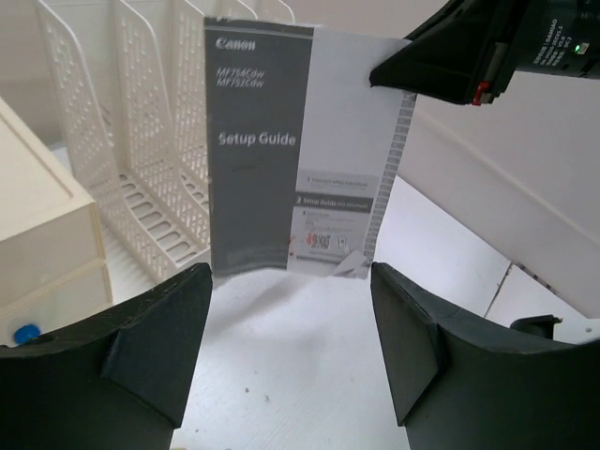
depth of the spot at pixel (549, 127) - 607 mm
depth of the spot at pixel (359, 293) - 590 mm
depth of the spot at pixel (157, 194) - 575 mm
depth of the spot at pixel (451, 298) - 641 mm
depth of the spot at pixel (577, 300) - 705 mm
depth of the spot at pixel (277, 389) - 459 mm
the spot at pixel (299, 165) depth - 338 mm
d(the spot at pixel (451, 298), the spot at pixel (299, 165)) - 440 mm
